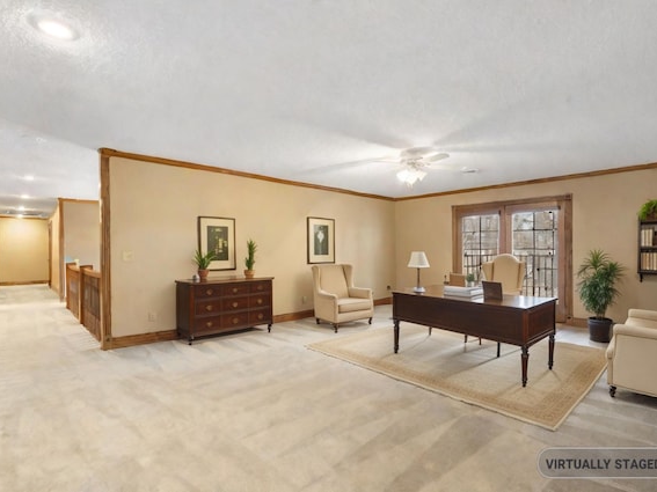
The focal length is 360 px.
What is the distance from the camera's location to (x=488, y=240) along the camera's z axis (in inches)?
267

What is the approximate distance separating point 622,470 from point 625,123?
2986 mm

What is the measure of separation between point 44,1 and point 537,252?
6.81 meters

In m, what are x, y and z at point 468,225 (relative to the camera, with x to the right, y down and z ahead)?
(2.69, -0.40, 7.09)

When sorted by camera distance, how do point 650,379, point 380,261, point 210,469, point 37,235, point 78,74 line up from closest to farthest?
point 210,469, point 78,74, point 650,379, point 380,261, point 37,235

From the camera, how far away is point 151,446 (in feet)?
7.27

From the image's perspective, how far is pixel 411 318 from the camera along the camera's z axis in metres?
4.14

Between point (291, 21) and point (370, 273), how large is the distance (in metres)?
6.09

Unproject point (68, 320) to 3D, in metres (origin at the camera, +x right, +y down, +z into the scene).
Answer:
(-4.53, 1.29, 6.06)

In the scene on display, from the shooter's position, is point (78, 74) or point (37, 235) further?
point (37, 235)

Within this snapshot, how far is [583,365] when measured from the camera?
3.87m

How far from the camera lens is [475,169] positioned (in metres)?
5.31

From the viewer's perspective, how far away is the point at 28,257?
11996 mm

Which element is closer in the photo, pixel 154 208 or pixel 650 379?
pixel 650 379

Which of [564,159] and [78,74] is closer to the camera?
[78,74]

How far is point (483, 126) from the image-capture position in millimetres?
3537

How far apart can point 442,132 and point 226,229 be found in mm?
3284

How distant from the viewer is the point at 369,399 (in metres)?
2.96

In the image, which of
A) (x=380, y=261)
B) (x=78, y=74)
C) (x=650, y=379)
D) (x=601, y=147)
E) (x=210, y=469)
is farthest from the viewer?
(x=380, y=261)

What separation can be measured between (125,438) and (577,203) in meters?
6.49

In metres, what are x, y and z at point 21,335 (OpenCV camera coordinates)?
(-4.42, 1.28, 4.97)

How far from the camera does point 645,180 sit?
5.16m

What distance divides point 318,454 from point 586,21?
2.82 m
